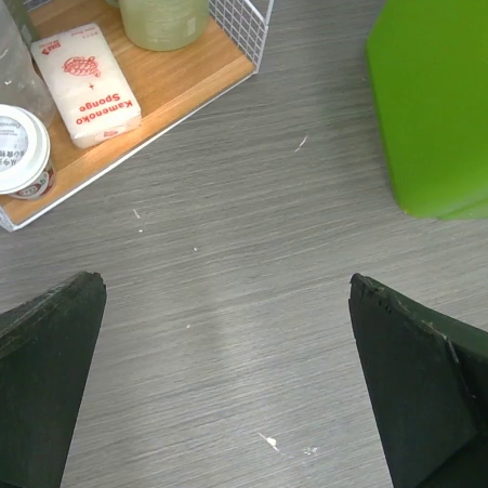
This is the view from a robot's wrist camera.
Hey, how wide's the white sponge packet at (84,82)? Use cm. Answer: ~6.9 cm.
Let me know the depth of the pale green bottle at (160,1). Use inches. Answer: ~14.9 in.
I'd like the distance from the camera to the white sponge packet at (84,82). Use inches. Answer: ~15.7 in.
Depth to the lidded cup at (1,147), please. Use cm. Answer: ~33.6 cm.
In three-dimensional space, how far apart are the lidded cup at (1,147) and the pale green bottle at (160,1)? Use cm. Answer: ~18.9 cm.
